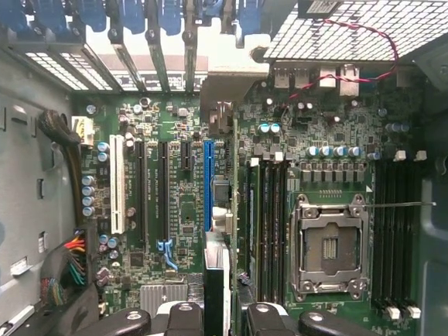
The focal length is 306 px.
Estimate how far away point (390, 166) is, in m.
0.286
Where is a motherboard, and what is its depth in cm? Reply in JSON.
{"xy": [166, 201], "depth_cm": 27.8}
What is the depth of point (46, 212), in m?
0.227
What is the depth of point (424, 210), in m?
0.292
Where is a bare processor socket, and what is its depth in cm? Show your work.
Pixel: (326, 248)
Edge pixels: (329, 204), (329, 292)
Size in pixels = 292 - 204 = 88 px
Actual size ~ 8.4 cm
Distance from the camera = focal length * actual size / size in pixels = 306 * 8.4 / 88 = 29.2 cm
